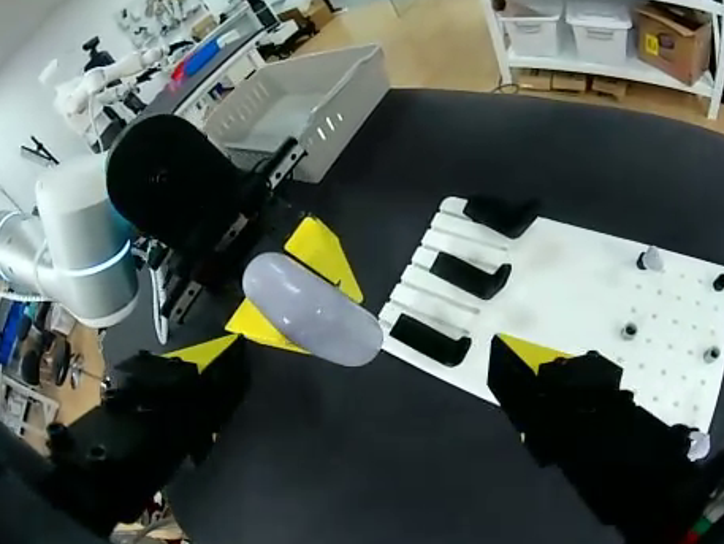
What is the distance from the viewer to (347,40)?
260.0cm

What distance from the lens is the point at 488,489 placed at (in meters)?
0.191

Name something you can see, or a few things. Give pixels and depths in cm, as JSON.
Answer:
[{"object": "case", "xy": [312, 306], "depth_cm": 10.6}]

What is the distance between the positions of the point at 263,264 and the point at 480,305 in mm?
193

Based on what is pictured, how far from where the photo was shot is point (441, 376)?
24.4cm

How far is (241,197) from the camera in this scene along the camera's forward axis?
0.182m

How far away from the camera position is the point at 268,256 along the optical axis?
0.113 meters

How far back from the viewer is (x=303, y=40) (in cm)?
316.8

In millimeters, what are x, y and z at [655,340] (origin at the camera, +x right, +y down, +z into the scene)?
(209, 60, 171)

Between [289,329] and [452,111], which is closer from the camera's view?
[289,329]

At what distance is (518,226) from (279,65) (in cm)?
58.4

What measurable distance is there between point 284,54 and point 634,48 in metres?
3.437

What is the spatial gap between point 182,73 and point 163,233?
214.8 cm

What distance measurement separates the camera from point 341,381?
285 mm

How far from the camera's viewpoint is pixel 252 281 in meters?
0.111

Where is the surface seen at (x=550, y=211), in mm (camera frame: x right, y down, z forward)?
(171, -50, 267)

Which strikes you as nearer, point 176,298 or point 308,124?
point 176,298

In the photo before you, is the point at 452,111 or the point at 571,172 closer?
the point at 571,172
